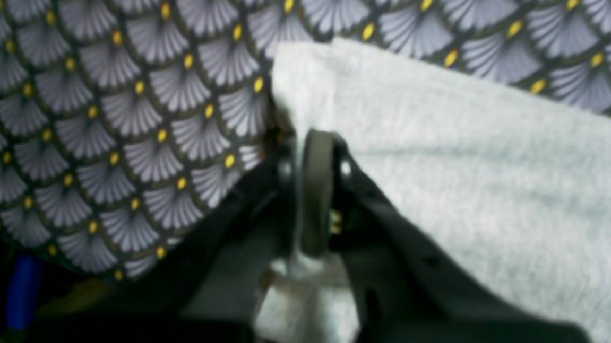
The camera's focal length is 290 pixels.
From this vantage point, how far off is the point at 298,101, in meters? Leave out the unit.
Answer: 0.118
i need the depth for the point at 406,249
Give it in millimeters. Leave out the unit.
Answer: 66
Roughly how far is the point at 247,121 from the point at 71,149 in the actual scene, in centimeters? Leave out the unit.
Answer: 9.8
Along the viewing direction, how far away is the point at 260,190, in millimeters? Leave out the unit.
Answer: 88
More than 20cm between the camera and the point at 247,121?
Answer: No.
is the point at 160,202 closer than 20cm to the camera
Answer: Yes.
